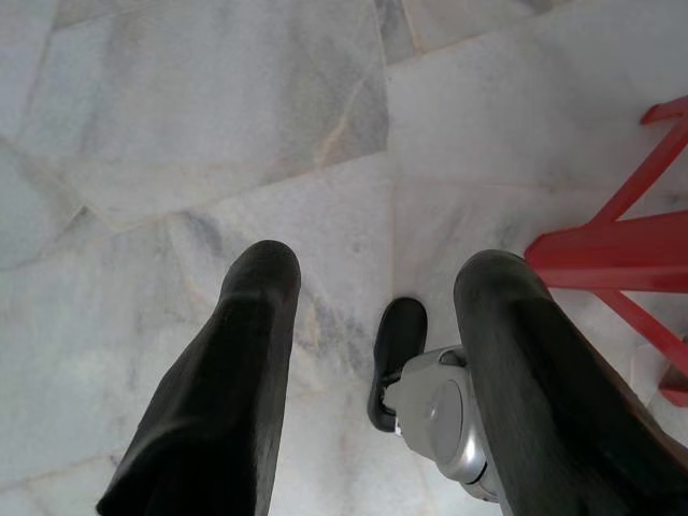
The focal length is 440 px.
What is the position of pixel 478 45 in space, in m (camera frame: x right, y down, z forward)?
(0.213, -0.342, 0.697)

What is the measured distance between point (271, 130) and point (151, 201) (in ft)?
0.73

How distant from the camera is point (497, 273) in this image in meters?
0.09

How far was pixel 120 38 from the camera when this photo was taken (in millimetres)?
703

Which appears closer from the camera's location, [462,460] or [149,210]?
[462,460]

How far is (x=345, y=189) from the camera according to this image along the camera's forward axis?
68.8 centimetres

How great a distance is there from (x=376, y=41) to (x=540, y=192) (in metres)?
0.35

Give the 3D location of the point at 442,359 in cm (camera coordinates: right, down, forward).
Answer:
(7.5, 7.8, 34.2)

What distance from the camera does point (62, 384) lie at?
688 millimetres

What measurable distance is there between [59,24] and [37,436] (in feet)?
2.15

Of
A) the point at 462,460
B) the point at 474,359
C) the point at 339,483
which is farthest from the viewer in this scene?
the point at 339,483

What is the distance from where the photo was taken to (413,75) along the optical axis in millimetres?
695

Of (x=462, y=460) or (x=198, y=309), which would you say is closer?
(x=462, y=460)

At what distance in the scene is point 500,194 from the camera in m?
0.69

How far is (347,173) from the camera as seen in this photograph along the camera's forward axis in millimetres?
689

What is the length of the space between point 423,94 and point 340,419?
525 millimetres

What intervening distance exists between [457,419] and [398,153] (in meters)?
0.48

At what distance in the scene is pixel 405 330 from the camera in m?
0.64

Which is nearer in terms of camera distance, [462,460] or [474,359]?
[474,359]

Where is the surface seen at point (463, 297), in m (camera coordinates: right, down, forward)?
(0.027, 0.009, 0.099)

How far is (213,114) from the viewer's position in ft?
2.29

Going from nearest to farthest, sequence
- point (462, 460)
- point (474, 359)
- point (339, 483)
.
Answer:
point (474, 359) → point (462, 460) → point (339, 483)

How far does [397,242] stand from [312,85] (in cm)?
28.4
